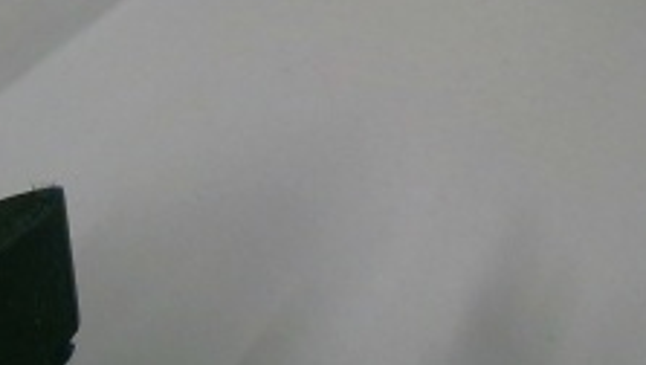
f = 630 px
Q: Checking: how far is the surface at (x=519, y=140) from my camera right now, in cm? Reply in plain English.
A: The estimated depth of the surface at (x=519, y=140) from the camera is 18.1 cm.
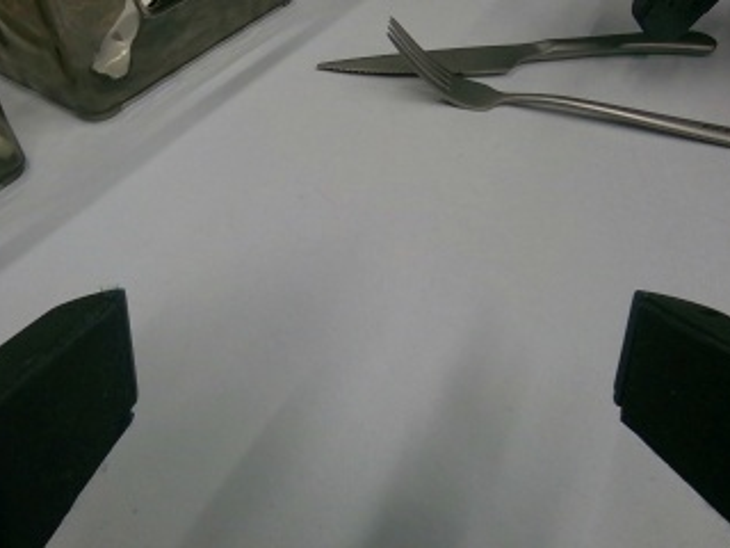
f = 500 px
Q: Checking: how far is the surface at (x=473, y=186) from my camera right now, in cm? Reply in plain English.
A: The estimated depth of the surface at (x=473, y=186) from the camera is 20.5 cm.
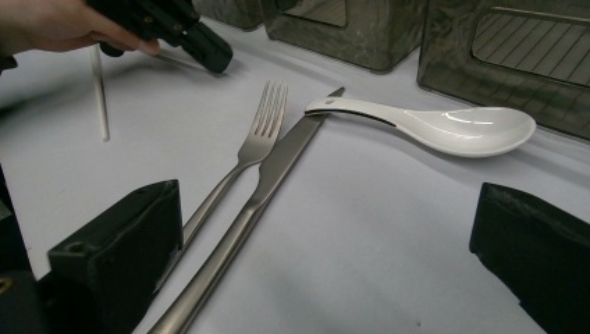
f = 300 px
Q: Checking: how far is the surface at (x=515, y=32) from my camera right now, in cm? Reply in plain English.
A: The estimated depth of the surface at (x=515, y=32) from the camera is 23.7 cm.
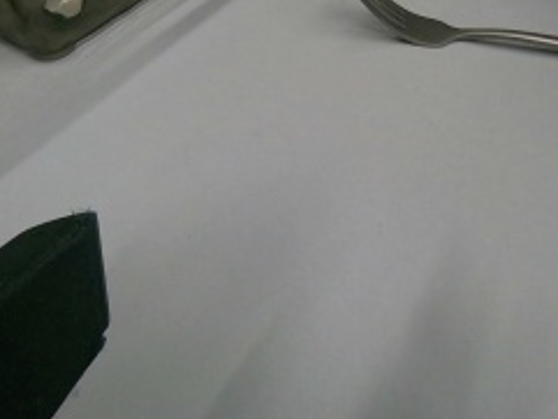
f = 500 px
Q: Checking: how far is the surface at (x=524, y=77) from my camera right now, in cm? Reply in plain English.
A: The estimated depth of the surface at (x=524, y=77) from the camera is 22.1 cm.
